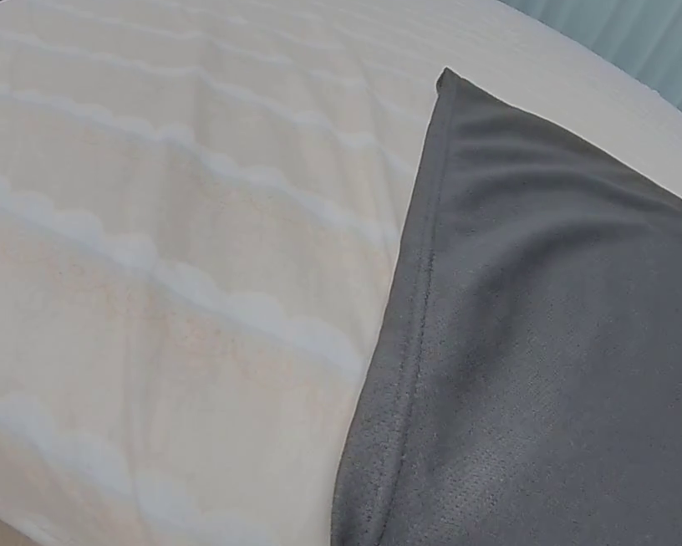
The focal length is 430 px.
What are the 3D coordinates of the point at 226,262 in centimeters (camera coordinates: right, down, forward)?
(-4.7, -0.5, 17.9)

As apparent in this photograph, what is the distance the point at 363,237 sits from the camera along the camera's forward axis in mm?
212

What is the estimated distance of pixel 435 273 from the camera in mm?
188

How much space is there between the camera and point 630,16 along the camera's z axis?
4.044ft

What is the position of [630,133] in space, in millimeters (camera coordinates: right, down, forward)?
(407, -218, 555)

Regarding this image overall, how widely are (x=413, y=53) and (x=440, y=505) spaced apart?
0.46 m

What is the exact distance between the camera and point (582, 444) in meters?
0.15

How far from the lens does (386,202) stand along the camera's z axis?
0.779 ft

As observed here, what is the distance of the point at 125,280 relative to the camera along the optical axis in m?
0.16

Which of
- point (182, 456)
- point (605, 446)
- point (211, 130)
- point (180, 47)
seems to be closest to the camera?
point (182, 456)

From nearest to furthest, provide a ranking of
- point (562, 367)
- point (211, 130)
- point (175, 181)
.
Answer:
point (562, 367) < point (175, 181) < point (211, 130)

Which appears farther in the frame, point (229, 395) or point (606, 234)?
point (606, 234)

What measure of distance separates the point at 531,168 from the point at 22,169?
297 millimetres

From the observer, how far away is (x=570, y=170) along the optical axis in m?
0.29

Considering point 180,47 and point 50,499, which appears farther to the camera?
point 180,47

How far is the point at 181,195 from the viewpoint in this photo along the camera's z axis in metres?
0.20

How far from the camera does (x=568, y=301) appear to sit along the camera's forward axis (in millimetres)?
203

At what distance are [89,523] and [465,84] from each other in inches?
16.85

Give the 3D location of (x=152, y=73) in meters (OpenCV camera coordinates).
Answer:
(-0.126, -0.140, 0.281)

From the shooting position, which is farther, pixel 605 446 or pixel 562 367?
pixel 562 367

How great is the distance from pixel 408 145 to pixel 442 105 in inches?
3.12

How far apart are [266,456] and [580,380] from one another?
0.451ft

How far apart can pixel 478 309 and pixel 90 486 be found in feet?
0.53
